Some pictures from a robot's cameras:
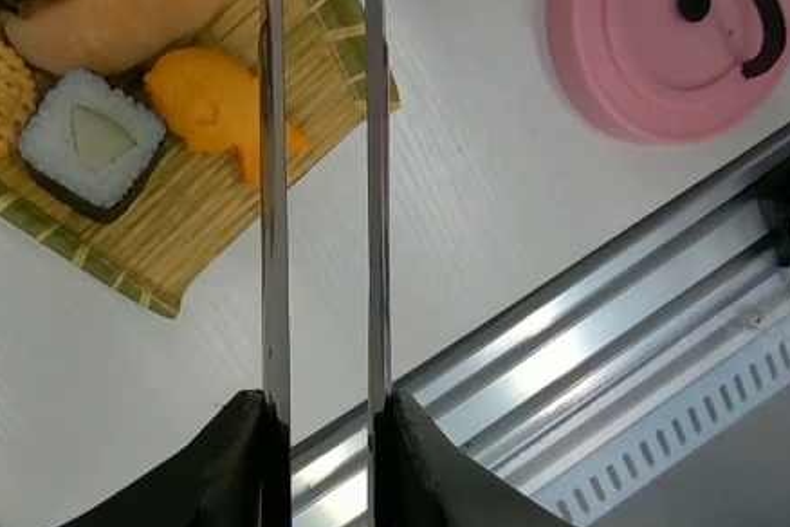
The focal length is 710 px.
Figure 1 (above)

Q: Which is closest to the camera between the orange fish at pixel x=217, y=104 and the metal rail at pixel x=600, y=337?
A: The orange fish.
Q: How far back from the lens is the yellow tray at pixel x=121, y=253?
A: Approximately 267 mm.
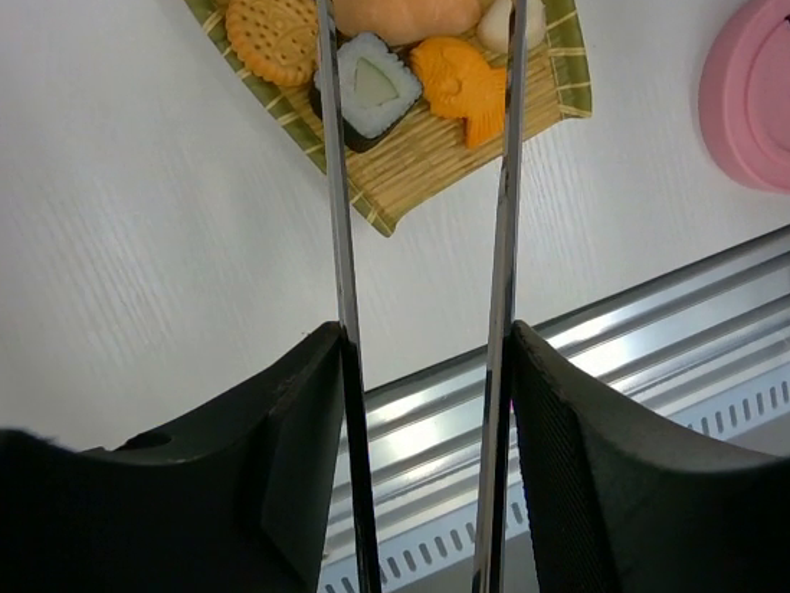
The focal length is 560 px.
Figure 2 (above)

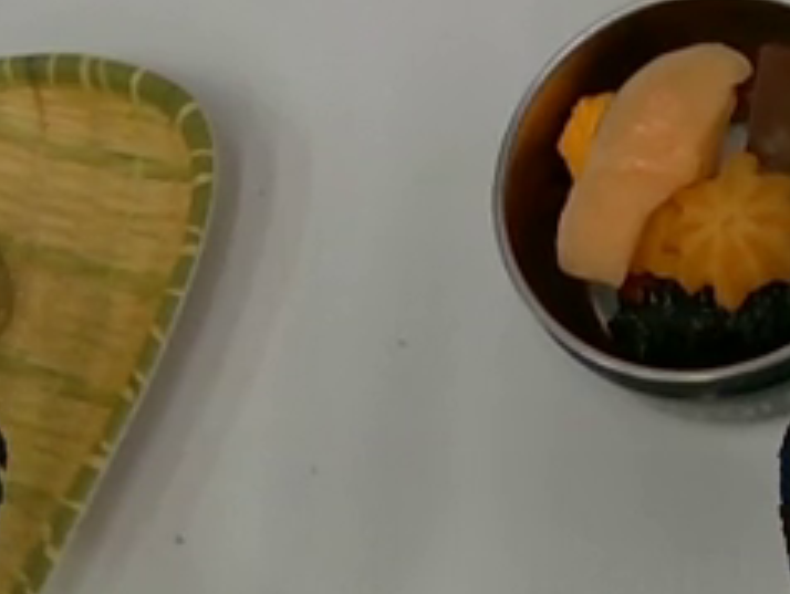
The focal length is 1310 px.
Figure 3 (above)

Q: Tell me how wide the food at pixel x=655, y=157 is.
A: Approximately 30 mm.
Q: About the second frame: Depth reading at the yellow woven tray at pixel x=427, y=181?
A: Approximately 285 mm.
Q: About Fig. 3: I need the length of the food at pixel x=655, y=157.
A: Approximately 75 mm.
